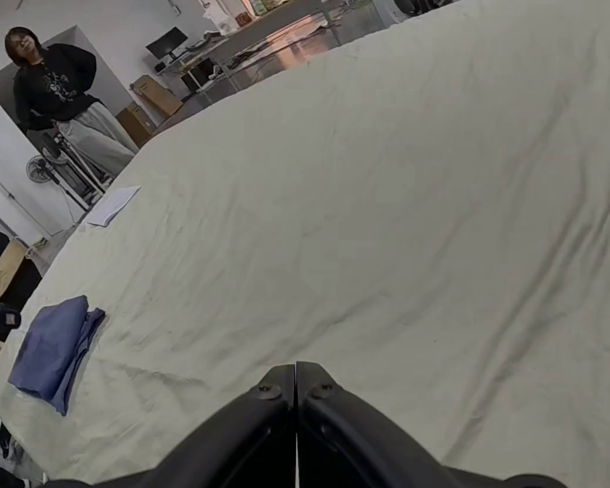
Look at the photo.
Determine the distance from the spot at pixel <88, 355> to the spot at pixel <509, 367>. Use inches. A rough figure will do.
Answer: 21 inches
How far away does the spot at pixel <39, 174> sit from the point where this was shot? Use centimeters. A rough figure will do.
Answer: 333 centimeters
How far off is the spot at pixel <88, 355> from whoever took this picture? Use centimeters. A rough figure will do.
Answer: 44 centimeters
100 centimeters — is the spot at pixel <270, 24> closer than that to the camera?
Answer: no
